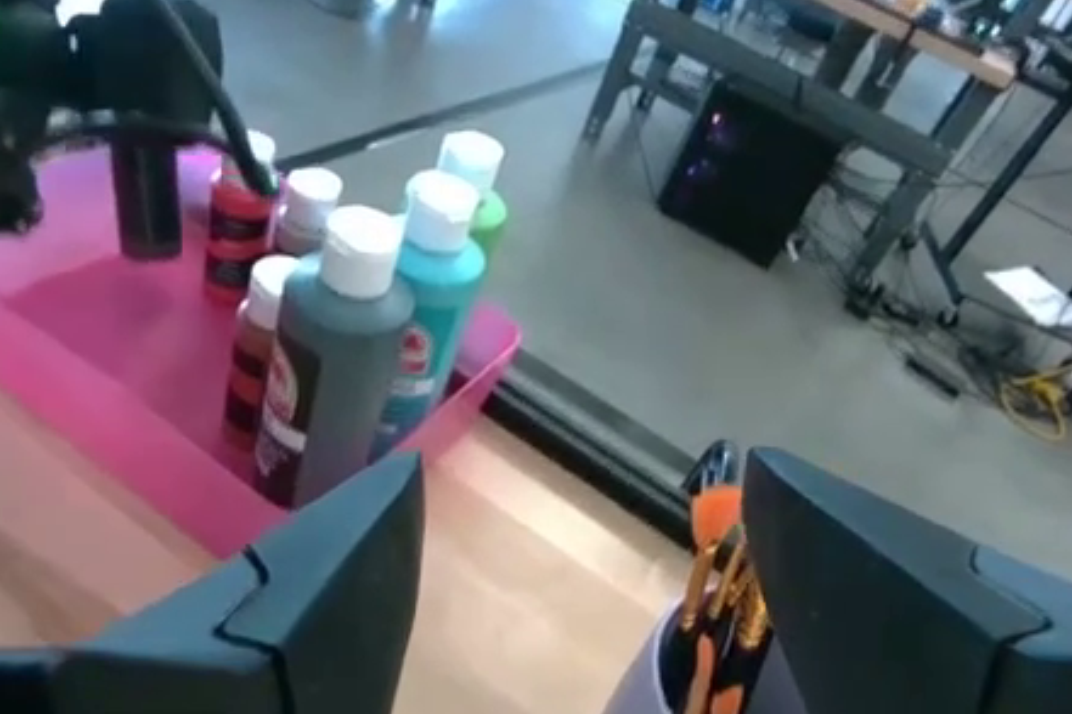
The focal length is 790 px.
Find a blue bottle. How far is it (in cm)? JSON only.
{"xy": [443, 258], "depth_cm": 33.0}
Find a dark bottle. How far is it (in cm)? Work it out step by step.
Position in the image: (346, 312)
Endpoints: (275, 346), (394, 370)
Size in the image = sqrt((394 - 275)^2 + (370 - 346)^2) = 121 px
True size: about 4.8 cm
Depth = focal length * true size / size in the image = 790 * 4.8 / 121 = 31.3 cm
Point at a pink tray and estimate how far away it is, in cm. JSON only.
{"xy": [91, 331], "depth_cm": 42.5}
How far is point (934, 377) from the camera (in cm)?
251.1
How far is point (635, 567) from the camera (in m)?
0.424
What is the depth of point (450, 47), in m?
3.372
